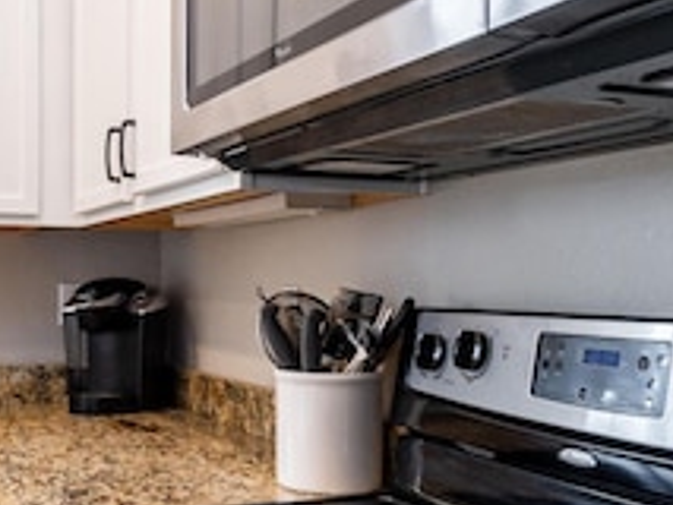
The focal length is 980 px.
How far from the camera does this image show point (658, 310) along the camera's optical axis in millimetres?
1115

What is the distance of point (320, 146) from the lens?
3.85 feet

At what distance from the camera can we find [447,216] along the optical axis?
149cm

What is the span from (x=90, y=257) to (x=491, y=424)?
63.1 inches

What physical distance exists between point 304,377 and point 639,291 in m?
0.48

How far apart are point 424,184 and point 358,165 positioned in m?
0.18

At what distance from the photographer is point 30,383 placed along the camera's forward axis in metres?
2.44

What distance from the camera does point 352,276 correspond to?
1.71m

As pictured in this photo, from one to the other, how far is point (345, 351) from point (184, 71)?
0.47 meters

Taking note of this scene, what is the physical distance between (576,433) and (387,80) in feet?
1.49

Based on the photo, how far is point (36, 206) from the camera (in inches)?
85.2

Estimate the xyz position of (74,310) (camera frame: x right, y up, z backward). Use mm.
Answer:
(-617, -137, -2250)

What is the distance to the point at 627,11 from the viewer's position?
0.67 m

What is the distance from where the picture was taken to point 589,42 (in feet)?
2.44

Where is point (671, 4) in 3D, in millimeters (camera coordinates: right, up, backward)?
(203, 151, -653)

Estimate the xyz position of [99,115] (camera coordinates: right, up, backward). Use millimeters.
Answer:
(-495, 283, -2029)

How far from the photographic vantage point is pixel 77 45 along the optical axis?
86.3 inches

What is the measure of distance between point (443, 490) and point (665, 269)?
40cm
